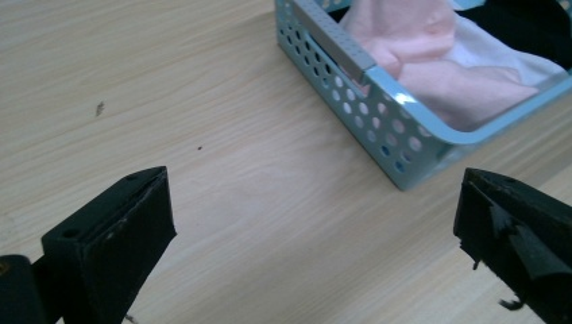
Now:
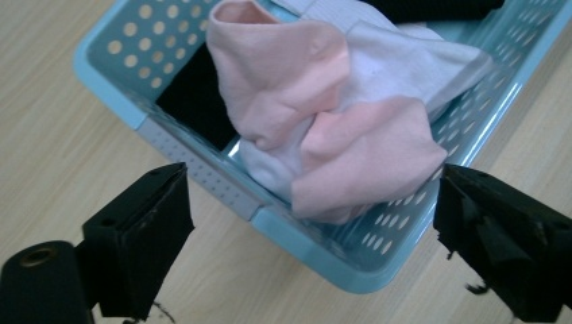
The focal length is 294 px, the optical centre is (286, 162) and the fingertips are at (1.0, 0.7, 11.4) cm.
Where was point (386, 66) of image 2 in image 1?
[478, 61]
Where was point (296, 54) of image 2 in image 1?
[417, 15]
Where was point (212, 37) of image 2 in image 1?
out of view
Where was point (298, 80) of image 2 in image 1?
[410, 39]
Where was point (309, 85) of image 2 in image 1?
[416, 45]
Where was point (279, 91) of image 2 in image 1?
[392, 40]
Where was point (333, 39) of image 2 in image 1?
[447, 18]
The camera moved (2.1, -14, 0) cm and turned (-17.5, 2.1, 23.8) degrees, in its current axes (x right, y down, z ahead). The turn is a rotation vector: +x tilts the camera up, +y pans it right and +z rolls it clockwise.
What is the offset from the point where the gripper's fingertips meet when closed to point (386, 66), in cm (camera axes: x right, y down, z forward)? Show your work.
Same point in image 1: (478, 61)
Lens distortion: small
Without the rotation = (478, 61) rotated by (17.5, -2.1, -23.8) degrees = (415, -137)
Parallax in y = -137 − 66 = -203 px
Pixels from centre = -137 − 162 = -299 px
Depth = (focal length × move down − pixels from centre × move ahead) ÷ parallax = (294 × (-14) − (-299) × 0) ÷ (-203) = (-4116 − 0) ÷ (-203) = -4116 ÷ (-203) = 20.3 cm
Right of the camera = (x − centre x) × depth ÷ focal length = (386 − 286) × 20.3 ÷ 294 = 6.9 cm
Down from the camera = (y − centre y) × depth ÷ focal length = (66 − 162) × 20.3 ÷ 294 = -6.6 cm
From the fingertips = (right, down, depth) − fingertips = (6.9, -6.6, 20.3) − (1.0, 0.7, 11.4) = (5.9, -7.3, 8.9) cm
Would the fingertips close on that exact spot? no
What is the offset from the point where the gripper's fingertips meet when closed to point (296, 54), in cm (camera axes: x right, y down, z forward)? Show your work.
Same point in image 1: (417, 15)
Lens distortion: small
Without the rotation = (417, 15) rotated by (17.5, -2.1, -23.8) degrees = (329, -172)
Parallax in y = -172 − 54 = -226 px
Pixels from centre = -172 − 162 = -334 px
Depth = (focal length × move down − pixels from centre × move ahead) ÷ parallax = (294 × (-14) − (-334) × 0) ÷ (-226) = (-4116 − 0) ÷ (-226) = -4116 ÷ (-226) = 18.2 cm
Right of the camera = (x − centre x) × depth ÷ focal length = (296 − 286) × 18.2 ÷ 294 = 0.6 cm
Down from the camera = (y − centre y) × depth ÷ focal length = (54 − 162) × 18.2 ÷ 294 = -6.7 cm
From the fingertips = (right, down, depth) − fingertips = (0.6, -6.7, 18.2) − (1.0, 0.7, 11.4) = (-0.4, -7.4, 6.8) cm
Would the fingertips close on that exact spot? no
